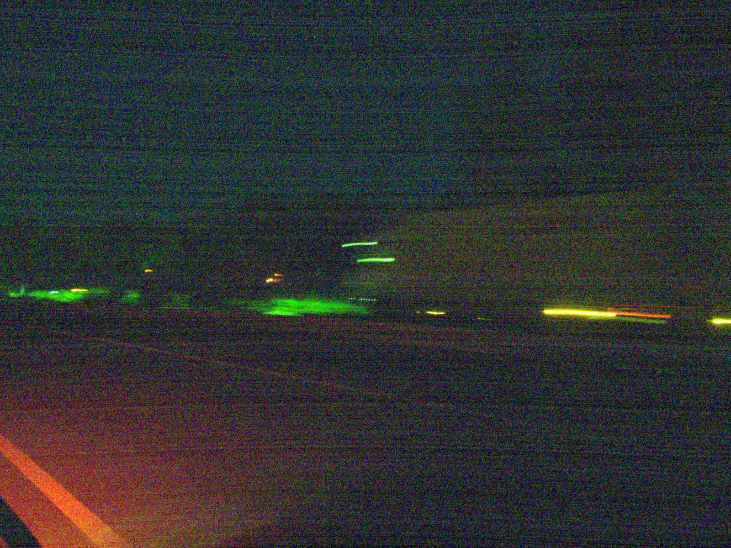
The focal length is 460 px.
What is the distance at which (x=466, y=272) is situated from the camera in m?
14.7

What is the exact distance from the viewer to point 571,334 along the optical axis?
5387 millimetres

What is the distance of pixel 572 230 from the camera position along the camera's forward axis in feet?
41.8

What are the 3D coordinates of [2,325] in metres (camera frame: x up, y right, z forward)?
(-1.79, -12.92, 15.77)

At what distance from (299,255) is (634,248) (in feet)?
197

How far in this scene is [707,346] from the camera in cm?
459

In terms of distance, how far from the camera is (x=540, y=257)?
43.5ft

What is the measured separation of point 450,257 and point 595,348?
9893 mm

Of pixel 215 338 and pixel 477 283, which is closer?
pixel 215 338

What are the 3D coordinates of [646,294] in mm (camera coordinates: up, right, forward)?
(-493, 7012, 11635)

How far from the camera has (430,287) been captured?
51.3 feet

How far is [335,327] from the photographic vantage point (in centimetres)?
785

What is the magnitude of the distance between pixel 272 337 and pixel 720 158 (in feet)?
54.0

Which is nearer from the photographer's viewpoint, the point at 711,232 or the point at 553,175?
the point at 711,232

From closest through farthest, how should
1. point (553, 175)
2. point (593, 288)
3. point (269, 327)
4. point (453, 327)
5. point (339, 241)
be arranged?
point (453, 327) < point (269, 327) < point (593, 288) < point (553, 175) < point (339, 241)

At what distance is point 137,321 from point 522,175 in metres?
16.9

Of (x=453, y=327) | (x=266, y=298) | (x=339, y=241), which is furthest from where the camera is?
(x=339, y=241)

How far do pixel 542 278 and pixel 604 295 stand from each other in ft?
5.32

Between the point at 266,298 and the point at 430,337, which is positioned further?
the point at 266,298

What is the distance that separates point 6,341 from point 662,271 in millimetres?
16486

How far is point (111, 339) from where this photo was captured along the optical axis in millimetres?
11457

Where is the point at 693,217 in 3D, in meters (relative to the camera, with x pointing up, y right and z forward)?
(1.30, 7.73, 11.03)

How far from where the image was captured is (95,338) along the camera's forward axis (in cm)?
1176
